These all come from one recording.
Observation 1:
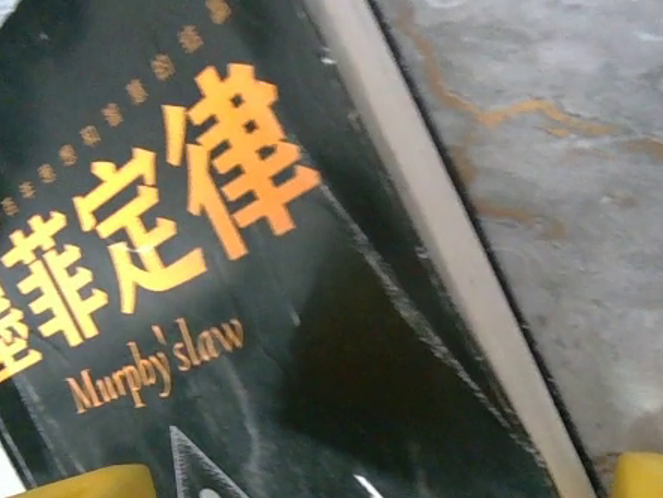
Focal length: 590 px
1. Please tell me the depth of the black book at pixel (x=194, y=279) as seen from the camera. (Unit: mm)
121 mm
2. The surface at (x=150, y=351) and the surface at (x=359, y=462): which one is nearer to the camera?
The surface at (x=359, y=462)
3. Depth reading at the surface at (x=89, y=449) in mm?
158 mm
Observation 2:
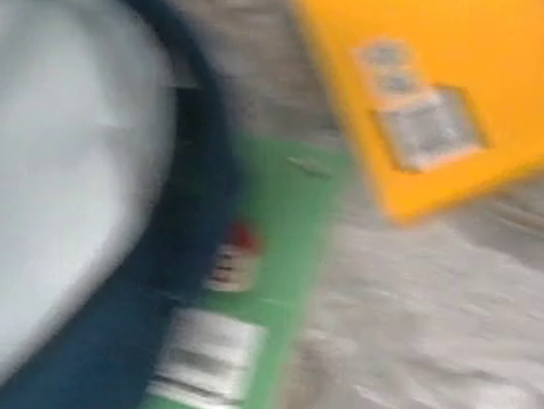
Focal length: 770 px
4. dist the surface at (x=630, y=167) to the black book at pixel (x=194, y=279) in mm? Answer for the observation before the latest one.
83 mm
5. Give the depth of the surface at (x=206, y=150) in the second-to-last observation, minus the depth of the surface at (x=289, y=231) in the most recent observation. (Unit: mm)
-260 mm
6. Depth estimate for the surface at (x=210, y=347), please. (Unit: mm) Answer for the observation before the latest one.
124 mm
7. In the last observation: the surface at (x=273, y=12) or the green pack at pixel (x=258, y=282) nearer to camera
The green pack at pixel (x=258, y=282)
